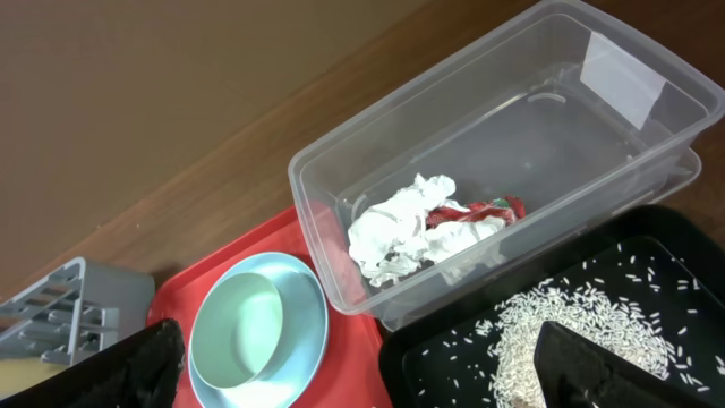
approach-axis distance from fingertips to the black tray @ x=655, y=234 = 7.8 inches
the black tray @ x=655, y=234 offset left or right of the jaws = 9.8 inches right
